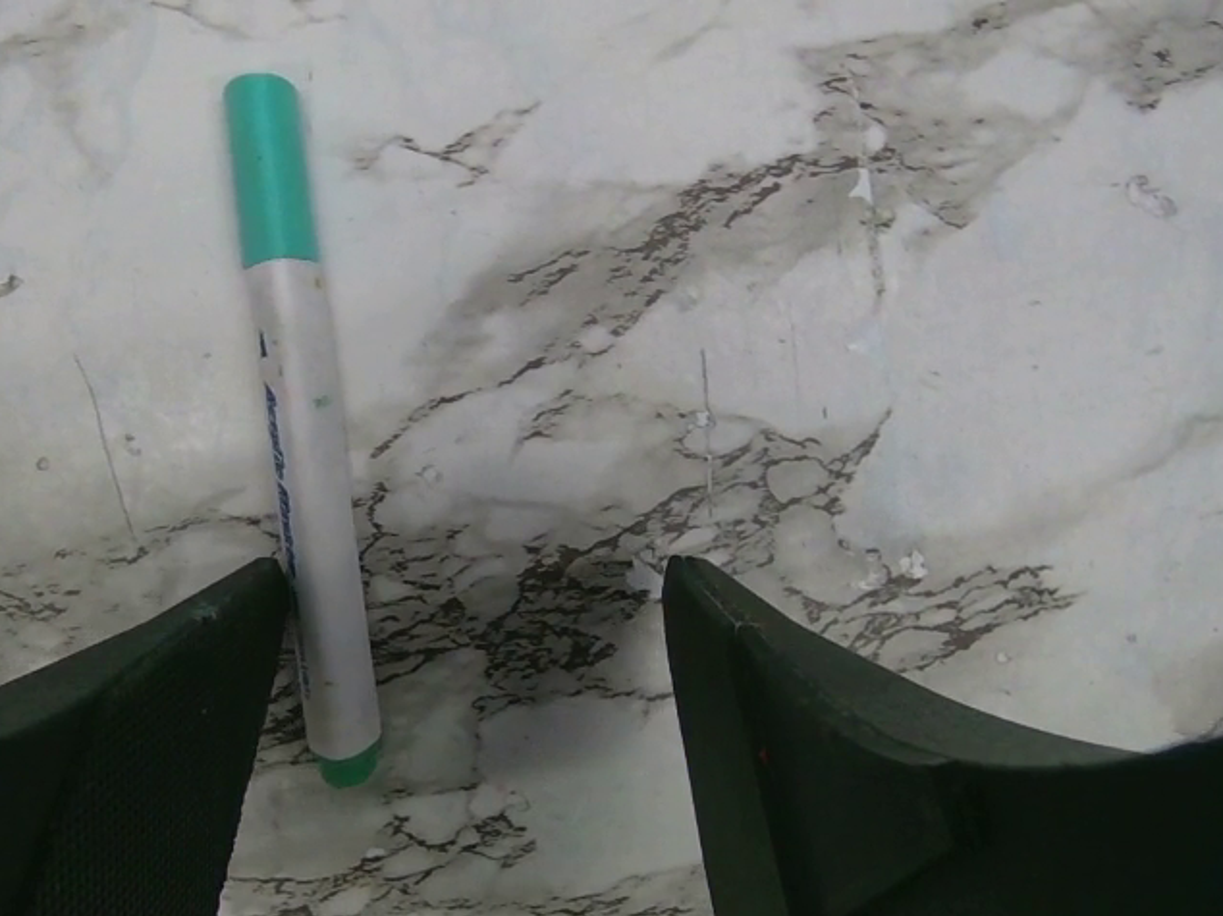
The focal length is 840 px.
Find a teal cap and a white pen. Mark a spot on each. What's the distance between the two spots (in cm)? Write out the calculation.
Teal cap: pixel (269, 170), depth ≈ 14.0 cm
White pen: pixel (303, 463), depth ≈ 14.6 cm
Gap in the image plane ≈ 5.0 cm
Depth gap = 14.6 - 14.0 = 0.6 cm
Straight-line distance = sqrt(gap in the image plane^2 + depth gap^2) = sqrt(5.0^2 + 0.6^2) = 5.0 cm
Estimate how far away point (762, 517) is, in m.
0.163
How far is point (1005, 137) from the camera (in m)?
0.161
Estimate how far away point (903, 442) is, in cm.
16.5
